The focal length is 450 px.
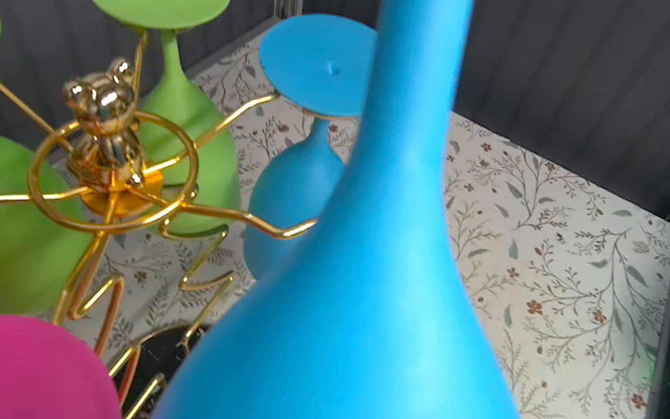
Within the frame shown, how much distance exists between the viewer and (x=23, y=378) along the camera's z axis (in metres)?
0.120

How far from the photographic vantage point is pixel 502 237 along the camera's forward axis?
0.594 m

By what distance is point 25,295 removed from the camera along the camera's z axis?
29.8 centimetres

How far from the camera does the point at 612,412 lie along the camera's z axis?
470 millimetres

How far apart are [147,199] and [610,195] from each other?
0.678 meters

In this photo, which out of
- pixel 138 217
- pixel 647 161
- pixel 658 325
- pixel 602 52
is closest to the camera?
pixel 138 217

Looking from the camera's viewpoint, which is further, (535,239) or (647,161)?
(647,161)

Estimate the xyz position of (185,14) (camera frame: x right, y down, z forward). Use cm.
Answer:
(-8.1, -9.7, 24.5)

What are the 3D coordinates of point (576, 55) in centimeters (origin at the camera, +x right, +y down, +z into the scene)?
(33.9, -20.1, 67.0)

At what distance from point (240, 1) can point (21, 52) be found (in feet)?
1.252

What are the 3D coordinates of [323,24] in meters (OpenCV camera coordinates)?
(-0.007, -0.094, 0.256)

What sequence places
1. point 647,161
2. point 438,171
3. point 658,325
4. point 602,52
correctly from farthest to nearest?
point 647,161 → point 602,52 → point 658,325 → point 438,171

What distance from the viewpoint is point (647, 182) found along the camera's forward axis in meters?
0.713

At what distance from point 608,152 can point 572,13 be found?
206 millimetres

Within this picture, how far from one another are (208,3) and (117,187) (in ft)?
0.402

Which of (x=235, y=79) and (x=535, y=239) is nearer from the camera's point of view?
(x=535, y=239)

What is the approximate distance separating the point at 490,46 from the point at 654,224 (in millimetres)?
336

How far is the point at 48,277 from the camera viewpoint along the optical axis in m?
0.304

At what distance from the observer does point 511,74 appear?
2.418ft

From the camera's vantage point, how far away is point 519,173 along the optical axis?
2.227ft

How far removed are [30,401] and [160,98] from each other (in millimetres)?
212

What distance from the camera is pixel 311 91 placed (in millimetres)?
221

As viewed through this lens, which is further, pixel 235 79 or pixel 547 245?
pixel 235 79
